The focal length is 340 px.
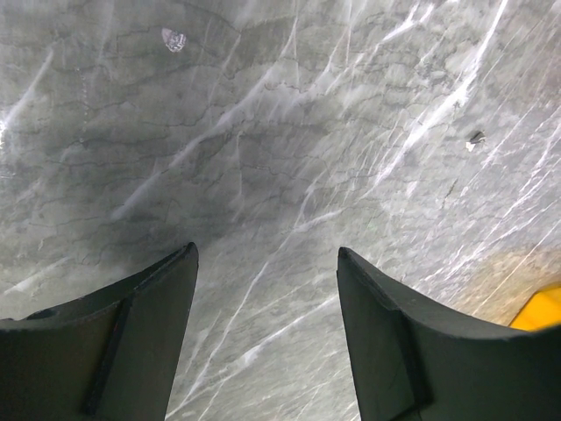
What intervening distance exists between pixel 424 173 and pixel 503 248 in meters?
0.169

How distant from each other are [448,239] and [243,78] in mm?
199

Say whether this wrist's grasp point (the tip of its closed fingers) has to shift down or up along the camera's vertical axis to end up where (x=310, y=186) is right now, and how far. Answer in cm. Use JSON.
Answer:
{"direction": "up", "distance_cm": 3.0}

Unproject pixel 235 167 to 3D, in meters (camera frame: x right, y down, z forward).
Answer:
(-0.018, -0.018, 0.140)

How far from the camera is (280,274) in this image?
7.37 inches

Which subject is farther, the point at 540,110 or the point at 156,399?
the point at 540,110

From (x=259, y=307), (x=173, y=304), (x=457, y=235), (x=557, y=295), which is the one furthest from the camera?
(x=557, y=295)

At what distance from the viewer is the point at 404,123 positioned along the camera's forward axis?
6.66 inches

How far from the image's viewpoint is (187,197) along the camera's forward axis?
13.7 cm

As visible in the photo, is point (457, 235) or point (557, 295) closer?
point (457, 235)

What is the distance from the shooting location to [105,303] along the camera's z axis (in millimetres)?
82

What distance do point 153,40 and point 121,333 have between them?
84 millimetres

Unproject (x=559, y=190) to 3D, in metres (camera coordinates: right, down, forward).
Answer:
(0.245, -0.019, 0.296)

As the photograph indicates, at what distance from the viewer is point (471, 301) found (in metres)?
0.338

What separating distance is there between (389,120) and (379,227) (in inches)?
2.65

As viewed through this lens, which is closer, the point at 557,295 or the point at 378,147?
the point at 378,147

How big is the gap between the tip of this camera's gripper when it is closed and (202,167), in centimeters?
4.5

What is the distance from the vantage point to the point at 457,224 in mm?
246

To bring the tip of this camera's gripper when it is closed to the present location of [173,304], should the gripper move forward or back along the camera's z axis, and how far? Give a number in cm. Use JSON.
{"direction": "back", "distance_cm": 3.2}

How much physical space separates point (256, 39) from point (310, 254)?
4.44 inches

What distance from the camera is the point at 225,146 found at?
13.3cm

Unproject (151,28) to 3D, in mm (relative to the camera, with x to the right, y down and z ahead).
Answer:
(-38, -55, 102)

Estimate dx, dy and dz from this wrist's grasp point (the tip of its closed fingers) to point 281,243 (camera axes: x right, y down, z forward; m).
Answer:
(0.007, -0.002, 0.026)

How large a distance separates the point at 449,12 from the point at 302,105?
0.078 m

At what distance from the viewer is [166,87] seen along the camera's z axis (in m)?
0.112

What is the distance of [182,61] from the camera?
11.1 cm

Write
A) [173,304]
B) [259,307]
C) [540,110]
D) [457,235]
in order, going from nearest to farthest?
[173,304] → [259,307] → [540,110] → [457,235]
